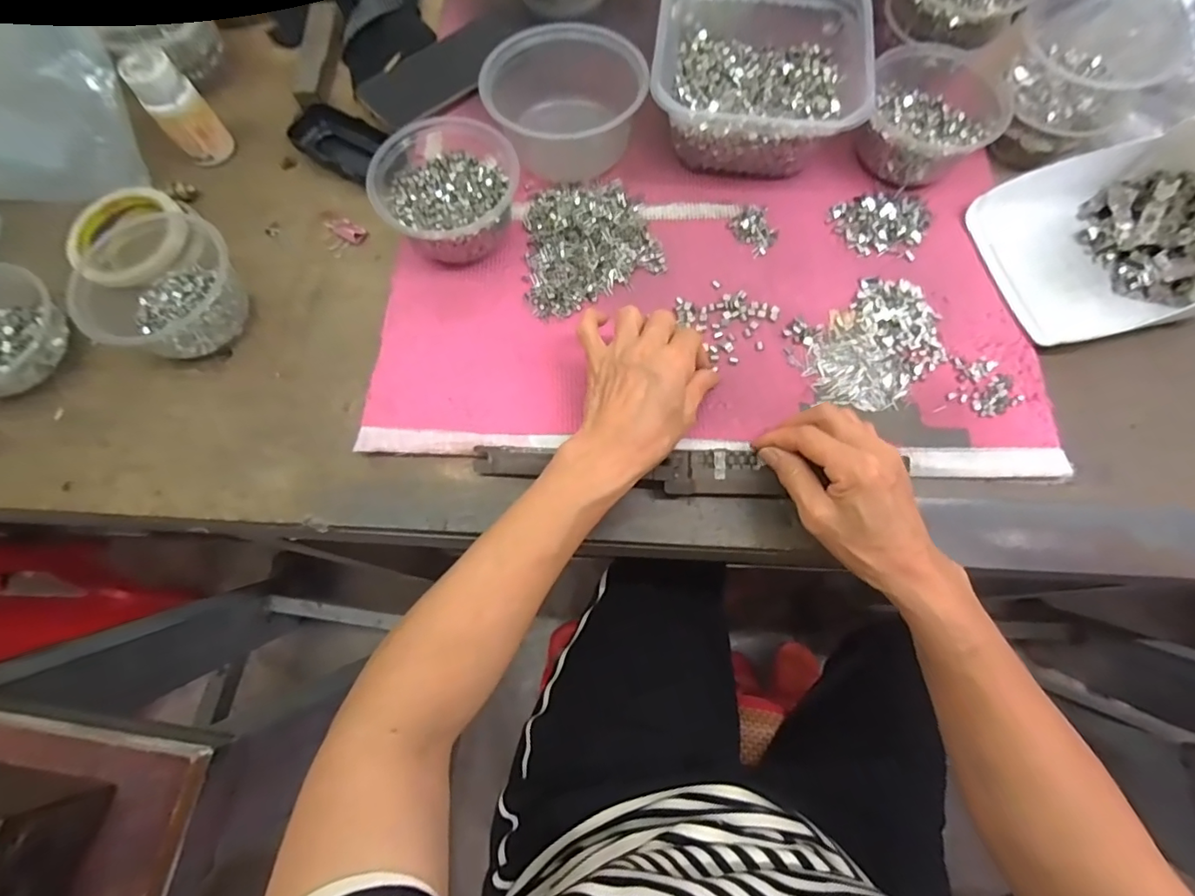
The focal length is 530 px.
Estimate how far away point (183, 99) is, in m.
0.456
